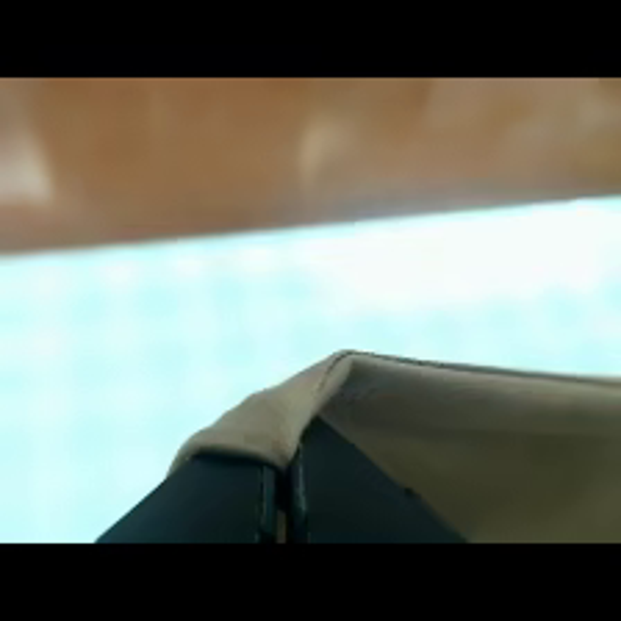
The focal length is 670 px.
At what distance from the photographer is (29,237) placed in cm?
73.5

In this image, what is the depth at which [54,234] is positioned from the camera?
735 mm

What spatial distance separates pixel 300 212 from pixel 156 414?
0.284 meters

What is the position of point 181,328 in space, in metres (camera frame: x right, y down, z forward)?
(-0.117, 0.008, 0.722)

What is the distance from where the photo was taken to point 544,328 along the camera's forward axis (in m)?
0.751

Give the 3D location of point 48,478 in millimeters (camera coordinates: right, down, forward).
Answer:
(-224, 146, 618)

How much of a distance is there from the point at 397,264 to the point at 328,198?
117 mm

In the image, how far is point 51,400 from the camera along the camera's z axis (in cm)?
66.3

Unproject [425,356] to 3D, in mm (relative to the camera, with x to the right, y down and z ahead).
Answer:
(148, 38, 726)

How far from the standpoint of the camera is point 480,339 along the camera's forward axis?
0.745 meters

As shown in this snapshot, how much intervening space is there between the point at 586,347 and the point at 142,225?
51.3 cm

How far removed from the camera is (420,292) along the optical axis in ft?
2.540

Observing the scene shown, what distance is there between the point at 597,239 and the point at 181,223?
0.512 meters

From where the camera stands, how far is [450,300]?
0.771m

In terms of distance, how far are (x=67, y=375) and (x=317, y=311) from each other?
27.5 cm

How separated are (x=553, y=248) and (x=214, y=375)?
0.446 meters

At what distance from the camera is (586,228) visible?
83.8 cm

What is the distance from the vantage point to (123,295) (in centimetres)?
74.0
